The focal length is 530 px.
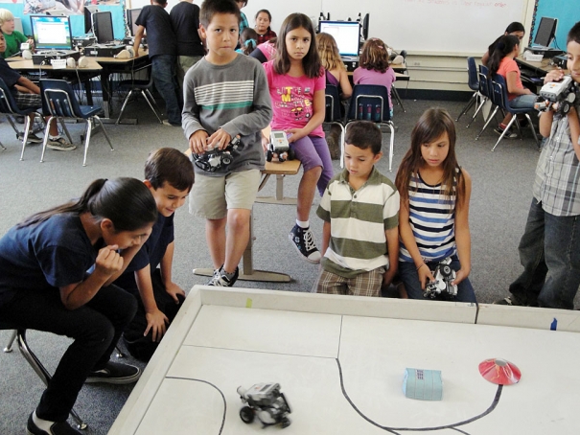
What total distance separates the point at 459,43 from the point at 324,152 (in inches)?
177

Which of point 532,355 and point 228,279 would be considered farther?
point 228,279

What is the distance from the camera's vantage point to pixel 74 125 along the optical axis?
17.7 ft

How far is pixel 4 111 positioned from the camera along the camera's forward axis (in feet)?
13.8

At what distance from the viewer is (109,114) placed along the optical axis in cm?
571

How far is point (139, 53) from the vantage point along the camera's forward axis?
225 inches

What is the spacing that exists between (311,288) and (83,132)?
3.50 meters

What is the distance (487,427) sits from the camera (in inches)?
43.3

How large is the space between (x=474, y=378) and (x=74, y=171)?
140 inches

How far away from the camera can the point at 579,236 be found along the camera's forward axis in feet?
6.38

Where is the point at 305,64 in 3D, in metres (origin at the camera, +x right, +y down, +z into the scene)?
(0.07, -0.73, 2.53)

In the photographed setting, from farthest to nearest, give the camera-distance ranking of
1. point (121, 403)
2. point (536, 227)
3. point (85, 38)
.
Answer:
point (85, 38), point (536, 227), point (121, 403)

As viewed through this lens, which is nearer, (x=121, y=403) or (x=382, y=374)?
(x=382, y=374)

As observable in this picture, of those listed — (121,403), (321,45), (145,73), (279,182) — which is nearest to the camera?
(121,403)

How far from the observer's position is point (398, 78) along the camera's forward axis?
4.92 meters

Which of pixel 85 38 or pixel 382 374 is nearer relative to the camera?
pixel 382 374

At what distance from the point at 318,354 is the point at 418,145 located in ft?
3.04

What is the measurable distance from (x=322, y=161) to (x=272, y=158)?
0.41m

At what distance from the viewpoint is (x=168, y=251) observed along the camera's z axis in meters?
1.97

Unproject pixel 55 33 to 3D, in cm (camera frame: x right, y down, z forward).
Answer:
(-238, -187, 542)

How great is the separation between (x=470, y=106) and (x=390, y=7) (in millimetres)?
1536

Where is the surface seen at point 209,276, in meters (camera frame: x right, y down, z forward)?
(-0.39, 0.29, 2.60)

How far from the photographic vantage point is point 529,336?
4.55 ft
